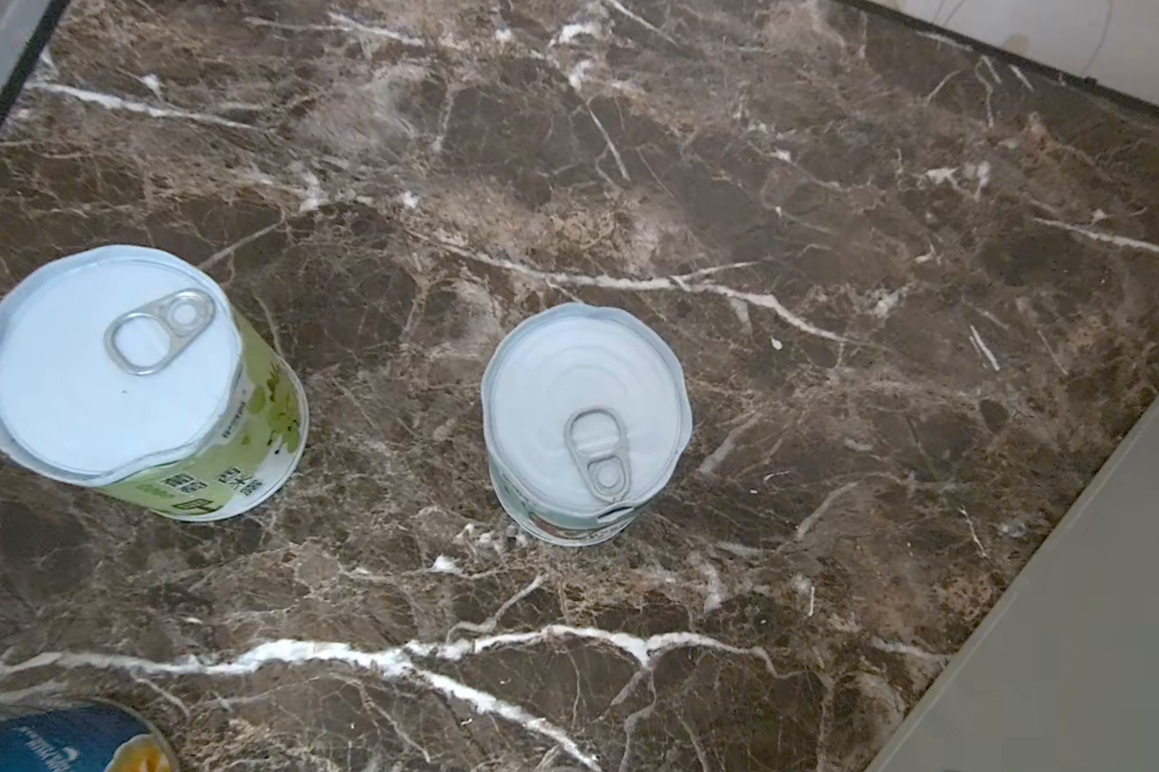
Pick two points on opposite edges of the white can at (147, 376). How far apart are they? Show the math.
Real size ≈ 7.4 cm
Edge pixels: (109, 494), (185, 262)
Size in the image = √((185 − 109)² + (494 − 262)²) = 244 px
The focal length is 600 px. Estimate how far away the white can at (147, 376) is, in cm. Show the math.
Depth = focal length × real size / size in the image = 600 × 7.4 / 244 = 18.2 cm
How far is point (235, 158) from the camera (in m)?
0.27
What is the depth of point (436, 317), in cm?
27.3
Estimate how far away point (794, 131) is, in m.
0.33
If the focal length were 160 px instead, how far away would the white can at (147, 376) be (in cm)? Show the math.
Depth = focal length × real size / size in the image = 160 × 7.4 / 244 = 4.9 cm
